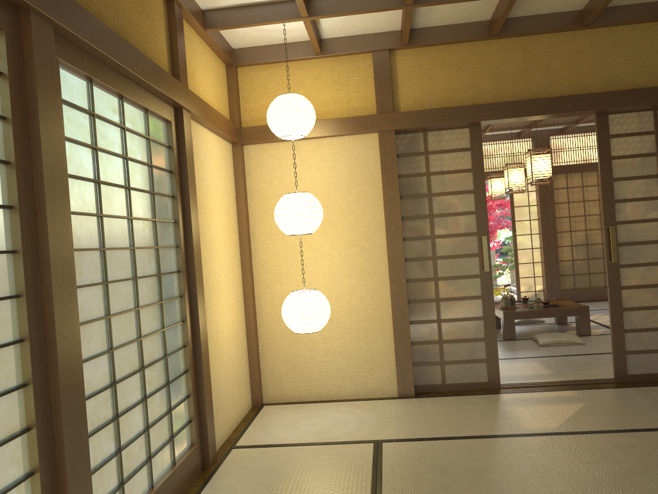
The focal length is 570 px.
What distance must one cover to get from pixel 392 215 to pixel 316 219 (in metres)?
0.91

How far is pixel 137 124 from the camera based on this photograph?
2.99 metres

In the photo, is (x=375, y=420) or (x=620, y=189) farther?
(x=620, y=189)

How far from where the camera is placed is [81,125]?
7.97ft

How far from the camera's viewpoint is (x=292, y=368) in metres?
4.89

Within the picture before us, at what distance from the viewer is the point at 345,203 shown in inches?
190

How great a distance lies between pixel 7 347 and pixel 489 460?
261cm

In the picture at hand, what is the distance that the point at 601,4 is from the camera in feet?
13.7

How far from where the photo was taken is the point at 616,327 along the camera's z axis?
4.74 metres

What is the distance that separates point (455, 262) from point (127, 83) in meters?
3.06

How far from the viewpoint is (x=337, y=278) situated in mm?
4844

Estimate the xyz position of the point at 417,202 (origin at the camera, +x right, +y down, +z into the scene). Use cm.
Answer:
(76, -38, 490)

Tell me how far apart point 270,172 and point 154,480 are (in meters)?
2.74

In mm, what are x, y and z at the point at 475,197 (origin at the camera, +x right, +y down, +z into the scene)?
(1242, -418, 4842)

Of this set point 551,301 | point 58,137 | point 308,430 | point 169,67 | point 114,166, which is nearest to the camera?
point 58,137

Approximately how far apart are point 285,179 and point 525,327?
4457mm

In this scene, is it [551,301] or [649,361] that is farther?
[551,301]

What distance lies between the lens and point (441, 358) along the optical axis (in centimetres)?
489

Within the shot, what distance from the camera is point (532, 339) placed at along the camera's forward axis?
6768 millimetres

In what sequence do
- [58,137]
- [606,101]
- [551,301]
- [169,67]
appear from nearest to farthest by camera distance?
[58,137], [169,67], [606,101], [551,301]

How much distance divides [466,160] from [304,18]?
1.82 meters

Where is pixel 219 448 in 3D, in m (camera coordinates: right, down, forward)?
(-0.74, 1.37, 3.87)

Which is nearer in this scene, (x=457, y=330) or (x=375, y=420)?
(x=375, y=420)
